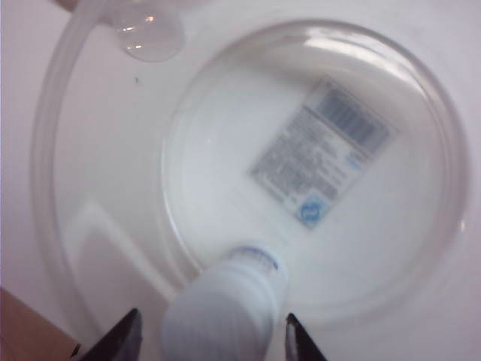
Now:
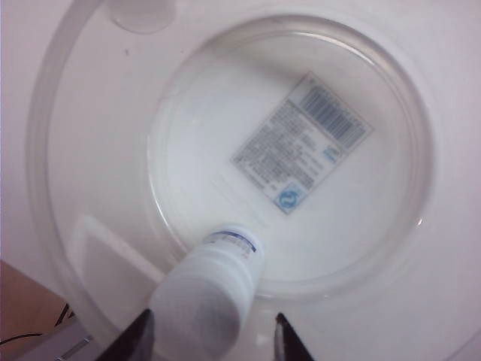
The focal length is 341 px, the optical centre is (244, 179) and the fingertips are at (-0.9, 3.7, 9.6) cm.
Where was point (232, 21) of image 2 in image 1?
[244, 31]
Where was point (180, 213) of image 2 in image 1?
[195, 230]
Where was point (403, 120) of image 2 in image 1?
[431, 122]
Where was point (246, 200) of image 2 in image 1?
[265, 214]
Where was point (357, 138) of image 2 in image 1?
[382, 142]
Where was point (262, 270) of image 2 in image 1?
[286, 292]
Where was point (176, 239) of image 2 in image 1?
[191, 257]
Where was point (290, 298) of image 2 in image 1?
[317, 323]
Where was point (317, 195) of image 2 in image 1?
[342, 206]
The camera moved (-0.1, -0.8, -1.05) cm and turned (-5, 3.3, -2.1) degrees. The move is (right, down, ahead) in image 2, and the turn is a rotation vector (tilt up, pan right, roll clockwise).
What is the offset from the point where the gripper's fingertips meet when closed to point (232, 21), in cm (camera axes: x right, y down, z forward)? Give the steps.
In image 1: (244, 31)
Lens distortion: small
Corrected for the turn = (244, 31) rotated by (5, -3.3, 2.1) degrees = (230, -6)
Disparity in y = -6 − 21 = -27 px
Pixels from centre = -6 − 179 = -185 px
Depth = (focal length × move down − pixels from centre × move ahead) / disparity = (341 × (-0.8) − (-185) × (-1.05)) / (-27) = (-272.8 − 194.25) / (-27) = -467.05 / (-27) = 17.3 cm
Right of the camera = (x − centre x) × depth / focal length = (232 − 244) × 17.3 / 341 = -0.6 cm
Down from the camera = (y − centre y) × depth / focal length = (21 − 179) × 17.3 / 341 = -8.0 cm
From the fingertips = (right, down, depth) − fingertips = (-0.6, -8.0, 17.3) − (-0.9, 3.7, 9.6) = (0.3, -11.7, 7.7) cm
Between the fingers? no
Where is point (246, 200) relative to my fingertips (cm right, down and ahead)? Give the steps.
In image 1: (265, 214)
Lens distortion: small
Corrected for the turn = (265, 214) rotated by (5, -3.3, 2.1) degrees = (245, 184)
Disparity in y = 184 − 200 = -16 px
Pixels from centre = 184 − 179 = 5 px
Depth = (focal length × move down − pixels from centre × move ahead) / disparity = (341 × (-0.8) − 5 × (-1.05)) / (-16) = (-272.8 − (-5.25)) / (-16) = -267.55 / (-16) = 16.7 cm
Right of the camera = (x − centre x) × depth / focal length = (246 − 244) × 16.7 / 341 = 0.1 cm
Down from the camera = (y − centre y) × depth / focal length = (200 − 179) × 16.7 / 341 = 1.0 cm
From the fingertips = (right, down, depth) − fingertips = (0.1, 1.0, 16.7) − (-0.9, 3.7, 9.6) = (1.0, -2.7, 7.1) cm
Between the fingers? no
